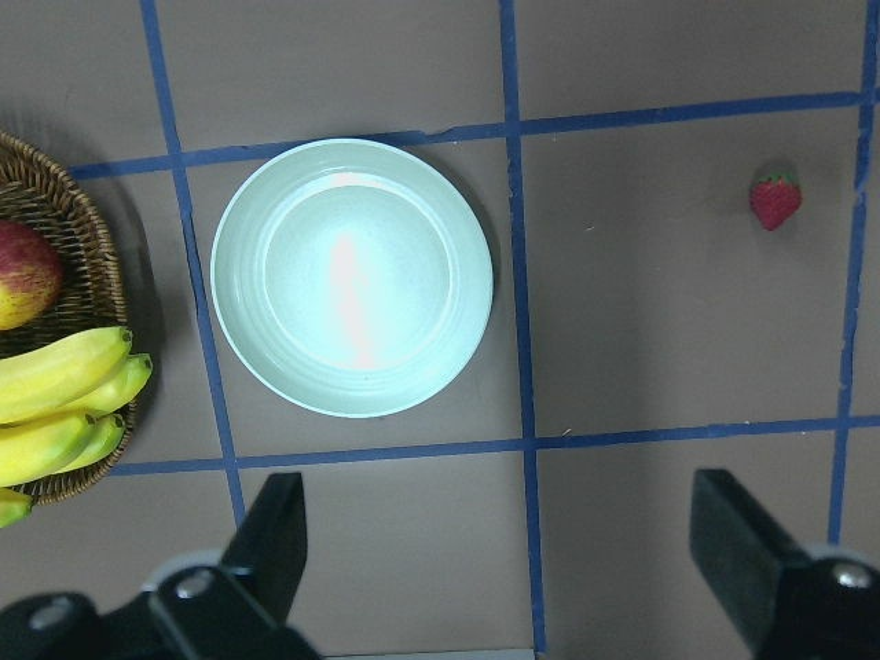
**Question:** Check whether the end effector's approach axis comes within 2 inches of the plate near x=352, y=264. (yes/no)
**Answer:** No.

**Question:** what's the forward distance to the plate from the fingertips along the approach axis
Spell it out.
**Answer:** Twelve inches.

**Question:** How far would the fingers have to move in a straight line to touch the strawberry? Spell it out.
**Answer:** Fourteen inches.

